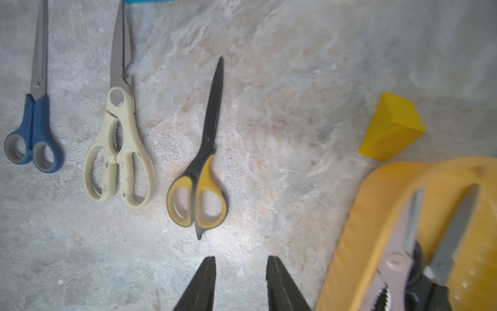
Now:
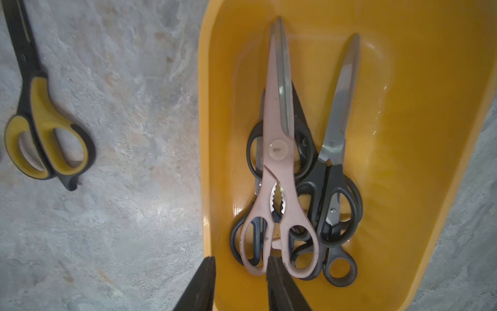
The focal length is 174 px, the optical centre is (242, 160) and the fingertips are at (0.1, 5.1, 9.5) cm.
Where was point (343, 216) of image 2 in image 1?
out of view
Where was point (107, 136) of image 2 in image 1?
[241, 203]
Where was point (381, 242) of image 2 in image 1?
out of view
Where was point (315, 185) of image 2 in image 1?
[419, 299]
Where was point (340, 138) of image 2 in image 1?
[448, 262]
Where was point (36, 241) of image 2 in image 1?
[146, 268]
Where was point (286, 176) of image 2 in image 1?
[398, 286]
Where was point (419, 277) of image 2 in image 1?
out of view
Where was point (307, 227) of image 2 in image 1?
out of view
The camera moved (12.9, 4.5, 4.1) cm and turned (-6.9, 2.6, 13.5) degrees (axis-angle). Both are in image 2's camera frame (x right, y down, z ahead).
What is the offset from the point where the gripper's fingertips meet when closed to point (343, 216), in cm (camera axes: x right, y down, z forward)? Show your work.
In image 1: out of view, so can't triangulate
Estimated depth ≈ 18.0 cm
Right of the camera ≈ 10.5 cm
Down from the camera ≈ 5.3 cm
Offset = (right, down, depth) - fingertips = (10.5, 5.3, 18.0) - (0.1, 5.1, 9.5) = (10.4, 0.2, 8.5) cm
Would closing now pinch that exact spot? no
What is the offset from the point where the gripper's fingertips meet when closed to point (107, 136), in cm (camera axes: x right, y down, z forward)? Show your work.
In image 1: (241, 203)
Lens distortion: small
Corrected for the turn = (241, 203) rotated by (6.9, -2.6, -13.5) degrees = (241, 181)
Shift in x = 241 - 107 = 134 px
Pixels from centre = 241 - 242 = -1 px
Depth = (focal length × move right - pixels from centre × move ahead) / shift = (174 × 12.9 - (-1) × 4.1) / 134 = (2244.6 - (-4.1)) / 134 = 2248.7 / 134 = 16.8 cm
Right of the camera = (x - centre x) × depth / focal length = (107 - 242) × 16.8 / 174 = -13.0 cm
Down from the camera = (y - centre y) × depth / focal length = (136 - 160) × 16.8 / 174 = -2.3 cm
Offset = (right, down, depth) - fingertips = (-13.0, -2.3, 16.8) - (0.1, 5.1, 9.5) = (-13.1, -7.4, 7.3) cm
Would closing now pinch that exact spot? no
